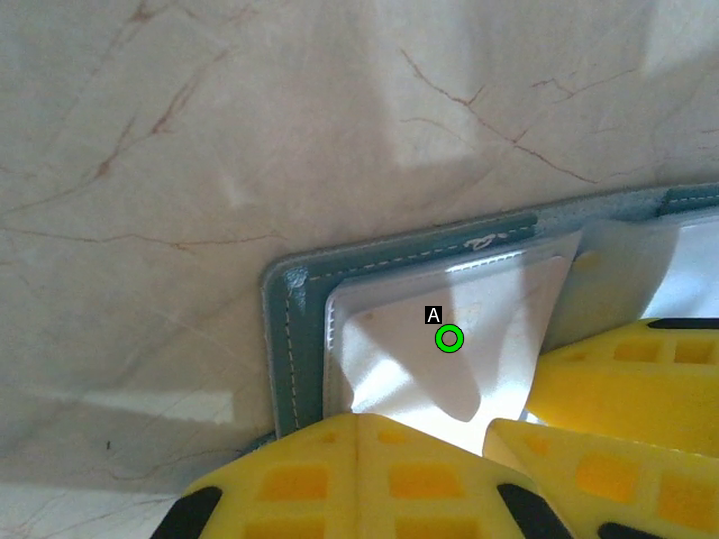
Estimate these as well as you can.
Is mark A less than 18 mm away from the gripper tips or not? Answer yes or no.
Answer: No
